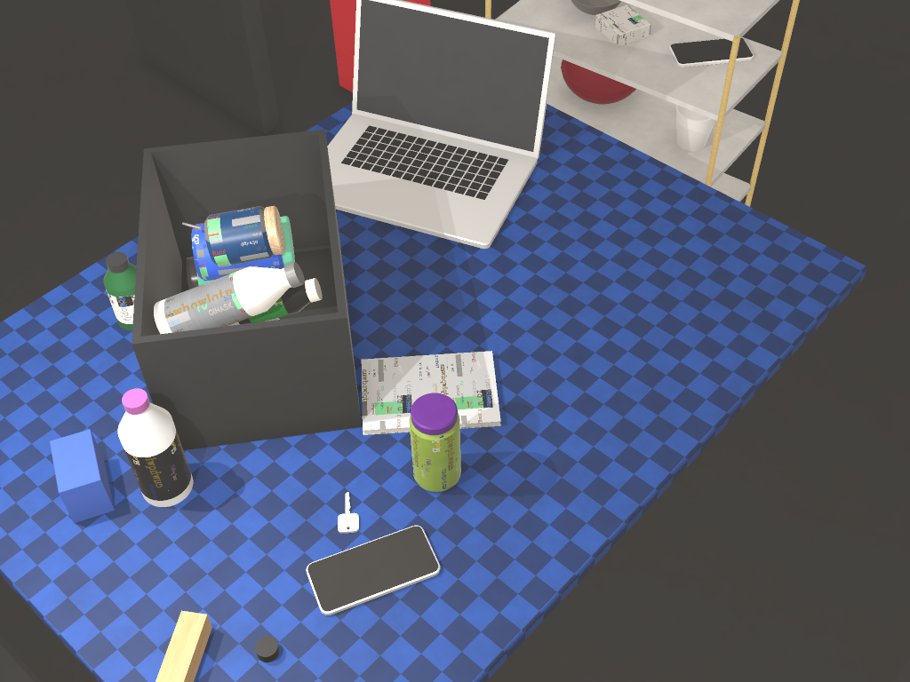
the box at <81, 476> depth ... 1.37 metres
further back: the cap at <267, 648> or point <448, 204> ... point <448, 204>
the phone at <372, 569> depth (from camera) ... 1.34 metres
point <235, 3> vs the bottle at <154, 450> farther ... point <235, 3>
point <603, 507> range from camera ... 1.41 metres
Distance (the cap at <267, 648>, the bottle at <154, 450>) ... 0.28 metres
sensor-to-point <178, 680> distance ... 1.23 metres
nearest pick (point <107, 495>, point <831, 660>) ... point <107, 495>
